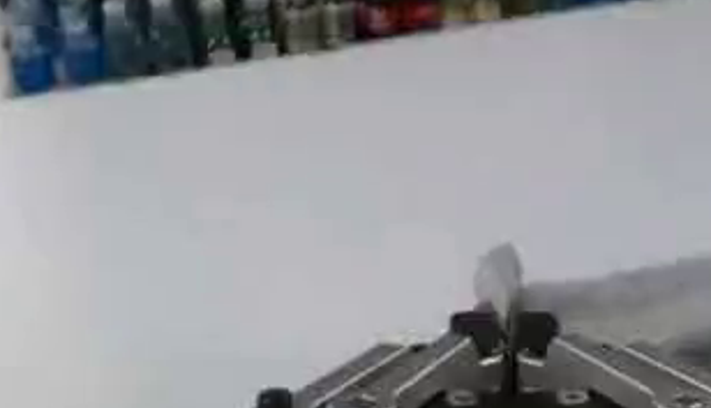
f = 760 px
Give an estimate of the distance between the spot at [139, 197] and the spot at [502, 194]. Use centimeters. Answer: 19.8
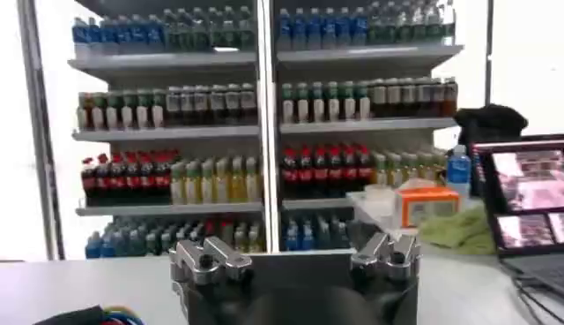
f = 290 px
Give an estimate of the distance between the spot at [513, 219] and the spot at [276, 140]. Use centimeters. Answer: 87.3
